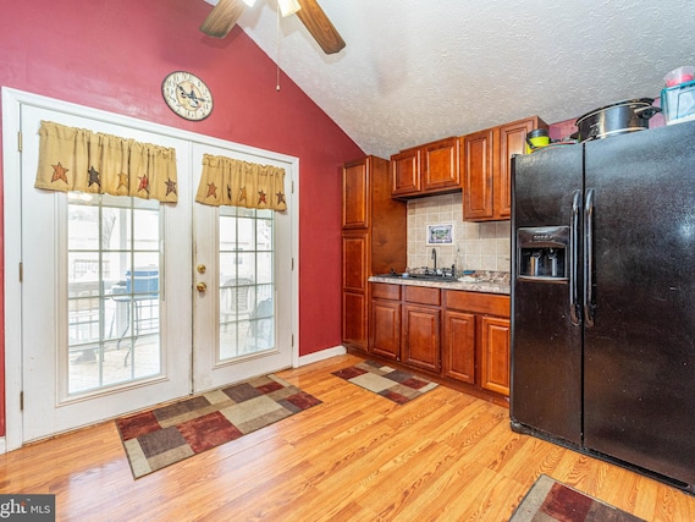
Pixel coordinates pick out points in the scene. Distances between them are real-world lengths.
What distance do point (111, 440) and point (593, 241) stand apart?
3085 mm

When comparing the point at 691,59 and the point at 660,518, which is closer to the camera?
the point at 660,518

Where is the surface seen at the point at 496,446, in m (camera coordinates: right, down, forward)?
(0.91, 1.12, 1.97)

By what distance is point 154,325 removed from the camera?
2.58 metres

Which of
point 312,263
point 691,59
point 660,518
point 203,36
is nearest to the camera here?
point 660,518

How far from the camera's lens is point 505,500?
154 cm

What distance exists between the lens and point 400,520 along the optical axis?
1.45 metres

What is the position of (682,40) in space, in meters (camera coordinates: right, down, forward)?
(1.99, -1.31, 1.89)

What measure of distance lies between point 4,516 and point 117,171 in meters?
1.91

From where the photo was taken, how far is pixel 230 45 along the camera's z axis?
289 cm

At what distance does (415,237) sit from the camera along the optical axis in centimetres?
381

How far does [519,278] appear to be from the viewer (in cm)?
206

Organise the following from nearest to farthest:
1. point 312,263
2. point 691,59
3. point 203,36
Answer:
point 691,59, point 203,36, point 312,263

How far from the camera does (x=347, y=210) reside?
3.67 metres

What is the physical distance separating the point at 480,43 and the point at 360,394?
109 inches

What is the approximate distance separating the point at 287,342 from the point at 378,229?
148 centimetres

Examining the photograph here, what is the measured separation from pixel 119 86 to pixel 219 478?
2585mm

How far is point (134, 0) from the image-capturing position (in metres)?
2.43

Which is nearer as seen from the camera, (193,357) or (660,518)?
(660,518)

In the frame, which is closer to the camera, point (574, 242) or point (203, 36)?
point (574, 242)

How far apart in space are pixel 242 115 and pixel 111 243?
1.49 meters

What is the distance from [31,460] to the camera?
6.37 ft

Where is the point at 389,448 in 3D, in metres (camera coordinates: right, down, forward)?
(0.25, 1.12, 1.98)
